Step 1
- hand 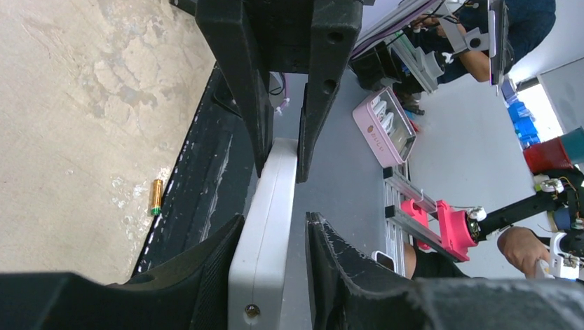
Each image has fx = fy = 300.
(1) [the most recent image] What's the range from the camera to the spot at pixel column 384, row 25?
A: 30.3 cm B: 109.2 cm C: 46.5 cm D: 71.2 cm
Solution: D
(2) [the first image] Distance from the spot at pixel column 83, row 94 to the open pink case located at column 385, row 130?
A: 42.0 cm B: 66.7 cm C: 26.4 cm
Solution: B
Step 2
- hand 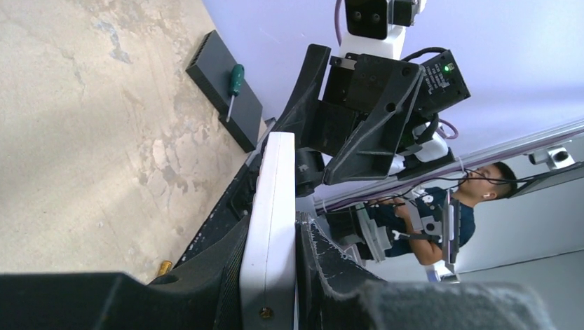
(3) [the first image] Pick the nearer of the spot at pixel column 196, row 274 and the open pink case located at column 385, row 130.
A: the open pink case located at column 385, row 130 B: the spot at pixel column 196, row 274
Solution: B
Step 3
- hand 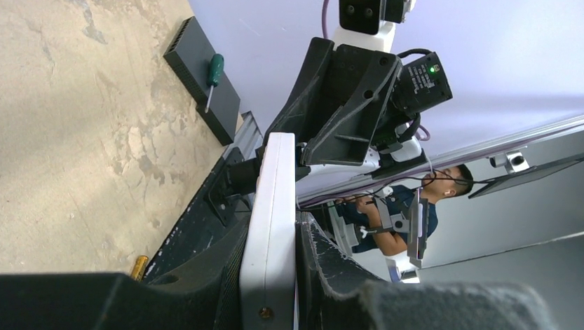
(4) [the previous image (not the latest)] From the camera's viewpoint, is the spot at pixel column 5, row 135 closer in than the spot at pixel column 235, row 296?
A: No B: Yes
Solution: A
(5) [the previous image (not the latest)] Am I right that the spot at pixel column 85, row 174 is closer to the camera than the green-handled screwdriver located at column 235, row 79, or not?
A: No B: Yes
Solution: B
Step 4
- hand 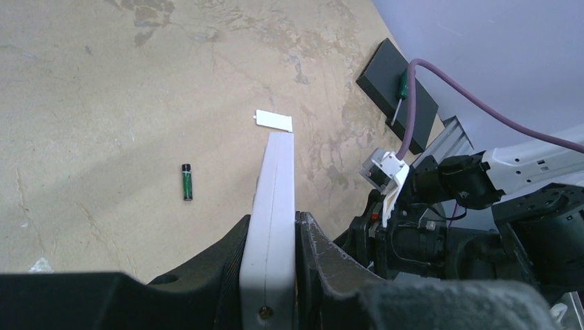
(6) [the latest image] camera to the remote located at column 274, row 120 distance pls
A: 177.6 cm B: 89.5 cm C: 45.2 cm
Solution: C
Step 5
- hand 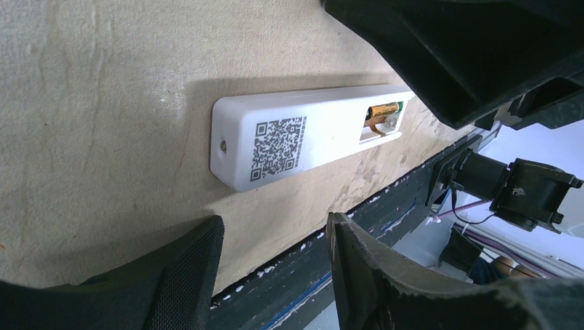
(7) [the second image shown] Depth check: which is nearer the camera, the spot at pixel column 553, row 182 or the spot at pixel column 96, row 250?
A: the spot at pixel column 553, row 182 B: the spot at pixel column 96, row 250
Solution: B
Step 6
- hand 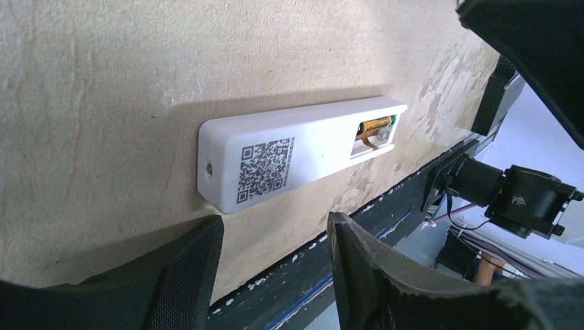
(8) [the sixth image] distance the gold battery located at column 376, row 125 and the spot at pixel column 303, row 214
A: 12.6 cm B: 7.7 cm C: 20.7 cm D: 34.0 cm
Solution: B
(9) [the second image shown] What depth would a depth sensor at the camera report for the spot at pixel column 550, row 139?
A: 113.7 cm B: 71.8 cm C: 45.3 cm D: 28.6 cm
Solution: B
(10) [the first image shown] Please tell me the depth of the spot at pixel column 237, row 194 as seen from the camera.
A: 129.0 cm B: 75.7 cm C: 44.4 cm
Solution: C
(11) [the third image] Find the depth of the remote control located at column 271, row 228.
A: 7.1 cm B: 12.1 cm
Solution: B
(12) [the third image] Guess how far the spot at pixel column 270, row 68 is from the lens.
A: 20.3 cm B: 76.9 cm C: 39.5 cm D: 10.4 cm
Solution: B
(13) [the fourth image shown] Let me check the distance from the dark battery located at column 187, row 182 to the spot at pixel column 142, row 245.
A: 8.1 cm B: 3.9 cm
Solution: A
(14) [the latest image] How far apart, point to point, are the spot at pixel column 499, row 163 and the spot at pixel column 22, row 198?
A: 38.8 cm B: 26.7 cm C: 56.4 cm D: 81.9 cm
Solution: D
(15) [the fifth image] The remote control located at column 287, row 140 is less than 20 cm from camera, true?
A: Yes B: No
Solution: A
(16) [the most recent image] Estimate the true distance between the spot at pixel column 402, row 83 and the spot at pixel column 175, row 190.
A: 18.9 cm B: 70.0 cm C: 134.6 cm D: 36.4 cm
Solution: A
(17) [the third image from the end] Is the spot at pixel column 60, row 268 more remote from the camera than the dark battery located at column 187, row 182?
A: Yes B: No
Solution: B
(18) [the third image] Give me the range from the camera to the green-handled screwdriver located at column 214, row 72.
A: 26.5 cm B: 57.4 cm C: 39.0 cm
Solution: B
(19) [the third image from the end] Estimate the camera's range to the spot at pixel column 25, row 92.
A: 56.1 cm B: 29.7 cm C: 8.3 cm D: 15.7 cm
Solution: B
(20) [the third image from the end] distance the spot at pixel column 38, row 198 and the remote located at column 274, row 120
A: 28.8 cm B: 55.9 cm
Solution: A
